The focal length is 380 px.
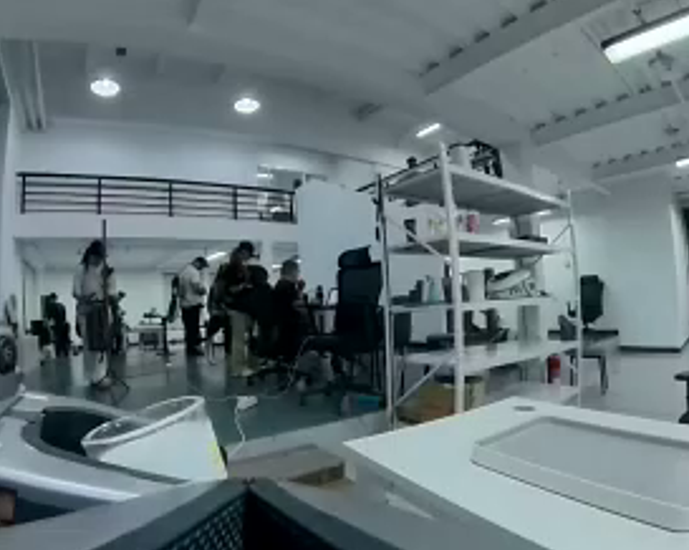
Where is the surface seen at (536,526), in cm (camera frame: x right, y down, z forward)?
(20.2, 24.1, 32.7)

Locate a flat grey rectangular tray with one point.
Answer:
[614, 465]

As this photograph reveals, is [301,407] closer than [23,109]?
Yes

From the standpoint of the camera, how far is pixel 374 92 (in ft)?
7.628

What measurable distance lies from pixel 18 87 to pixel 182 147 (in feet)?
9.160

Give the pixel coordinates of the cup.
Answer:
[127, 427]

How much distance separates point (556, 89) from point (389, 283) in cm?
204.3

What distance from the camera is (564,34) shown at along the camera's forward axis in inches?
78.38

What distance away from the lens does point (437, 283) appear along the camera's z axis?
78.09 inches

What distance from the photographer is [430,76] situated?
235.1cm

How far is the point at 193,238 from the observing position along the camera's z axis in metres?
5.914

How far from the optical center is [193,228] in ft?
19.477

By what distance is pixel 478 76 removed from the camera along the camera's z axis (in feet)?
8.167

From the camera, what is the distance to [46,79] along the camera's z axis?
4027mm

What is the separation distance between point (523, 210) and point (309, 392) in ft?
6.591

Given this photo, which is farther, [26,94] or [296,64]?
[26,94]

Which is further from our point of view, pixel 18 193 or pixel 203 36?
pixel 18 193

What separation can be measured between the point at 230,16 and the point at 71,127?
5230mm

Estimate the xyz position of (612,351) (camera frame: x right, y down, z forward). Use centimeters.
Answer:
(321.1, 84.3, 419.8)
